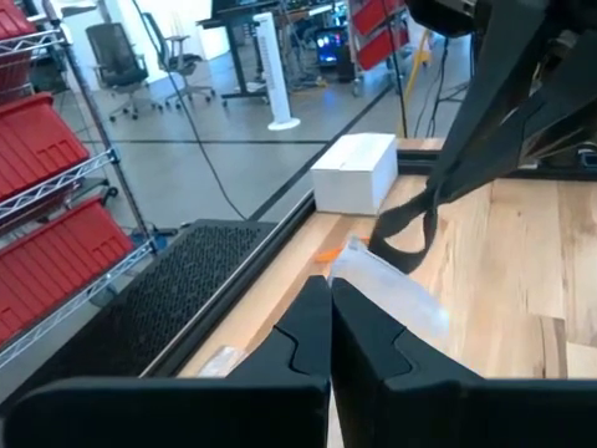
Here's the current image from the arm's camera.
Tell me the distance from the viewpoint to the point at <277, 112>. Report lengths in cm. Its depth is about 344.9 centimeters.
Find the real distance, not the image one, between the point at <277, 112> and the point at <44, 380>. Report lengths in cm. It comes to 305.5 centimeters.
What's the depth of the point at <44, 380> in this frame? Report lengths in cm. The point at <44, 380> sits about 65.5 centimeters away.
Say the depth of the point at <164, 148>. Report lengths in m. I'd say 3.578 meters.
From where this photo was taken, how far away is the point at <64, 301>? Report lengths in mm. Depth: 1154 millimeters.
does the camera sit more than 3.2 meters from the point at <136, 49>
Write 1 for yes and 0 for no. 1
